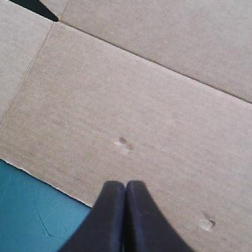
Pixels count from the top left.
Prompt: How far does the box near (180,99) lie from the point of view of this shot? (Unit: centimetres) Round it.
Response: Around 25cm.

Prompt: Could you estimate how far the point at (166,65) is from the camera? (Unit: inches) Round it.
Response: Around 10in.

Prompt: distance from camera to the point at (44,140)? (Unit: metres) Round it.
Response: Around 0.24m.

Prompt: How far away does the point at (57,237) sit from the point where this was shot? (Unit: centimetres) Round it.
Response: Around 23cm.

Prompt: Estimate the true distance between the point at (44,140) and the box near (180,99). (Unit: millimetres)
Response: Around 96mm.

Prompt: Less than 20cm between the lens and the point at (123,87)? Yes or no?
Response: No.

